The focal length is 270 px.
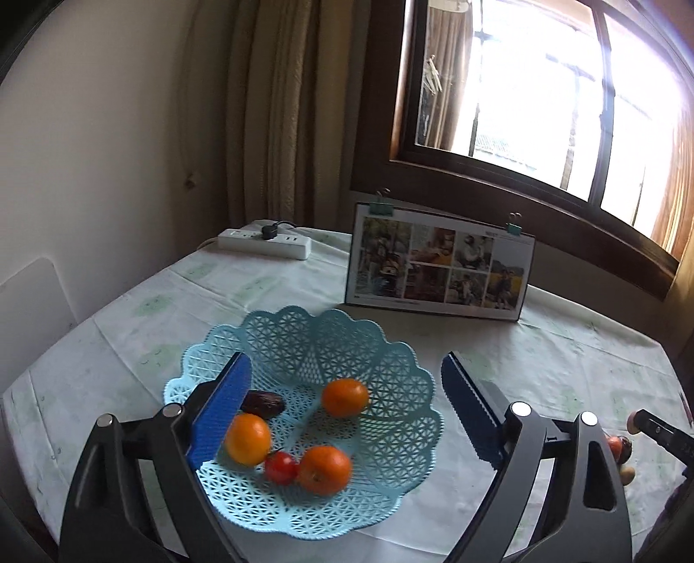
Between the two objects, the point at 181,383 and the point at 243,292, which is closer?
the point at 181,383

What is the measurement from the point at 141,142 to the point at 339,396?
0.742m

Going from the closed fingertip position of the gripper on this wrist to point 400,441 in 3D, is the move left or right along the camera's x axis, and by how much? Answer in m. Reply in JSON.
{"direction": "right", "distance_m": 0.045}

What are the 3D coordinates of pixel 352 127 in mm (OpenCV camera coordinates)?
(26, -481, 719)

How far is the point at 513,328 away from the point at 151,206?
88.0 cm

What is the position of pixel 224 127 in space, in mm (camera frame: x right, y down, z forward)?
(-382, -497, 680)

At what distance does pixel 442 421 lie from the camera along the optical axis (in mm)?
166

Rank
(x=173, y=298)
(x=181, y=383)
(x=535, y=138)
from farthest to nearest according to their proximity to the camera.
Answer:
(x=535, y=138) > (x=173, y=298) > (x=181, y=383)

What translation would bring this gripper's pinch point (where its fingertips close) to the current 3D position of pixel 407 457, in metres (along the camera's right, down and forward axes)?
(0.047, 0.094, 0.034)

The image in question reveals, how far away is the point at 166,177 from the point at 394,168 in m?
0.669

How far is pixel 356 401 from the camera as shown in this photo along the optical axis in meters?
0.208

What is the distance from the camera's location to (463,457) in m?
0.190

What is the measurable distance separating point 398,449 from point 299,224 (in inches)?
27.91

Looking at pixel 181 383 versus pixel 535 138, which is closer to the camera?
pixel 181 383

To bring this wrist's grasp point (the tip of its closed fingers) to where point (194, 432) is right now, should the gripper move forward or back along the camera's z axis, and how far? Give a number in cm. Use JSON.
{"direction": "back", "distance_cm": 7.0}

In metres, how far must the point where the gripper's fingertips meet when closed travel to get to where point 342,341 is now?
0.141

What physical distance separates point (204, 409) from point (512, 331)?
42.1 centimetres

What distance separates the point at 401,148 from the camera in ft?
2.580

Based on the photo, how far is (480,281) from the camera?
0.365 m

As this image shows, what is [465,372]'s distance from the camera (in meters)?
0.085

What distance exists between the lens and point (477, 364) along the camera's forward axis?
296 mm

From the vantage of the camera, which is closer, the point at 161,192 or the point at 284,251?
the point at 284,251

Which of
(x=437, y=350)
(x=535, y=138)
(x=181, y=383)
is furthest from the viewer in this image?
(x=535, y=138)

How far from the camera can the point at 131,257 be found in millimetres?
558

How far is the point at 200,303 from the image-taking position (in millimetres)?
344

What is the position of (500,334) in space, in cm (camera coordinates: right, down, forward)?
(23.4, 7.6, 34.7)

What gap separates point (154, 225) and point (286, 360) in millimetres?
636
